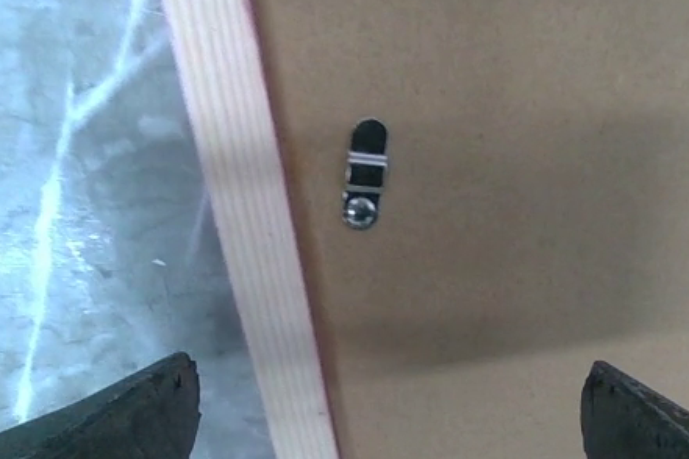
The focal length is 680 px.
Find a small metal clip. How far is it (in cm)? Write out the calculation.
Pixel: (366, 163)
Edges: (359, 230), (372, 118)
Apparent size = sqrt((372 - 359)**2 + (230 - 118)**2) = 113 px
True size ~ 2.6 cm
Depth = focal length * true size / apparent size = 680 * 2.6 / 113 = 15.6 cm
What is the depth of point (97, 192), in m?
0.142
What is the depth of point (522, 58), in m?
0.147
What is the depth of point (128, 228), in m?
0.147
